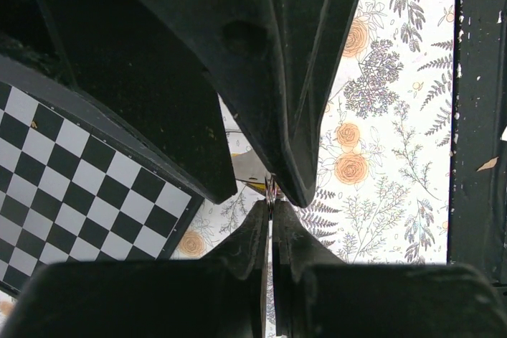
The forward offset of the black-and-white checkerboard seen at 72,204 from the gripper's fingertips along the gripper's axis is 14.0 centimeters.
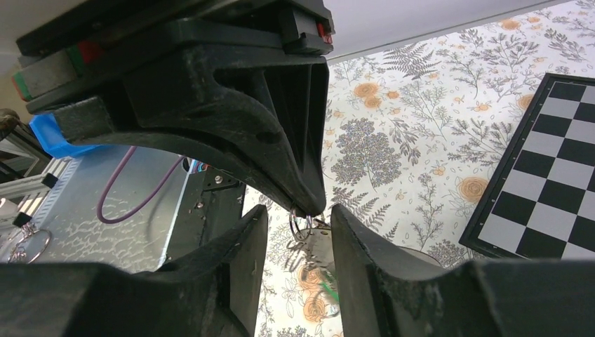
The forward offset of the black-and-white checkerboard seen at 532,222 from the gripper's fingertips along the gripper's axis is 8.5 centimeters.
